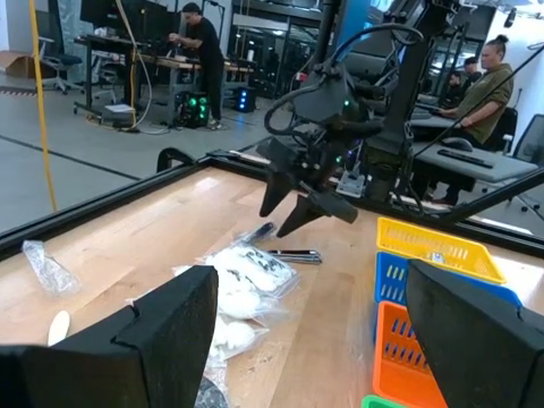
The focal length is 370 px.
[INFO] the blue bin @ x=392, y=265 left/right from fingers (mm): 128 to the right
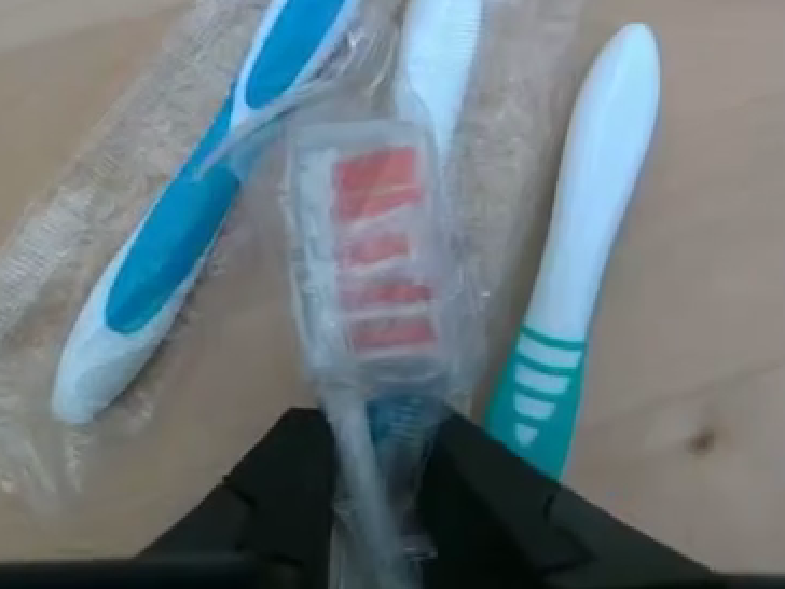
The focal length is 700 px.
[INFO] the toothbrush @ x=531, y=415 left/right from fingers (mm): 23 to the right
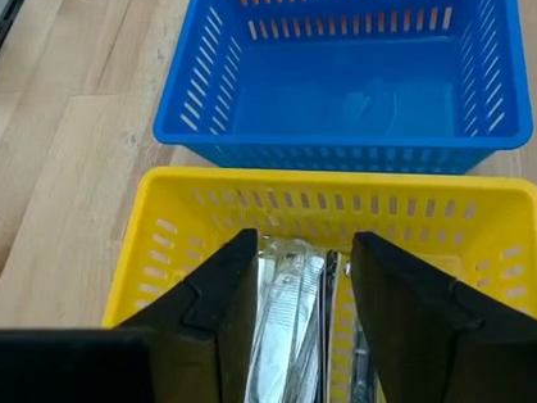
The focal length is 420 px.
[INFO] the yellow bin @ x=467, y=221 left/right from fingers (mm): 70 to the right
